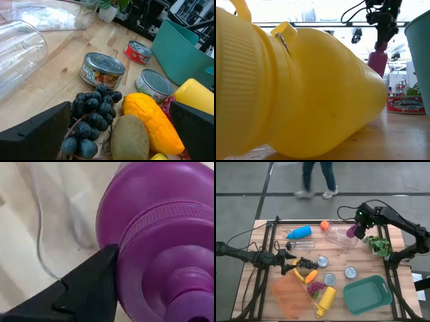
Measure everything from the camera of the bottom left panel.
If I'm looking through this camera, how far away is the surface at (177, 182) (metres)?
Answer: 0.123 m.
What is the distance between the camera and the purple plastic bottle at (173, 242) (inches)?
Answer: 3.5 in.
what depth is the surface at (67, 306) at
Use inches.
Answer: 2.6 in.
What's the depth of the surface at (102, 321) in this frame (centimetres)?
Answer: 8.6 cm.
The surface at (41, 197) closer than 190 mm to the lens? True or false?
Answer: False.
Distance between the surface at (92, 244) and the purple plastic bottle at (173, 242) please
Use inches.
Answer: 9.8 in.
